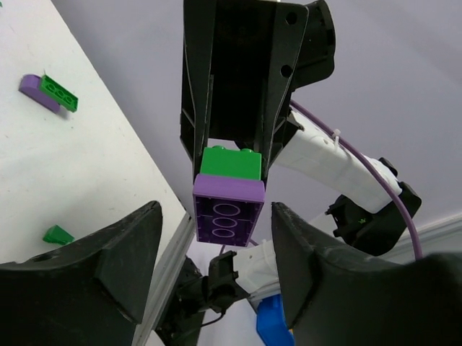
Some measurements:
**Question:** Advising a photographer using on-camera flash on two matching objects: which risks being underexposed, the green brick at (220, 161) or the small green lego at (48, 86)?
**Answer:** the small green lego

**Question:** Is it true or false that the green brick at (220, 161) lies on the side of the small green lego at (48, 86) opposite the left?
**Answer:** true

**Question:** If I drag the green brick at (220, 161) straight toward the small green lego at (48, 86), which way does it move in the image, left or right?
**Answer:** left

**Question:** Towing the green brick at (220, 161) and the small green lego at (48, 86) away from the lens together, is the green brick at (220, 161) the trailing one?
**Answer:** yes

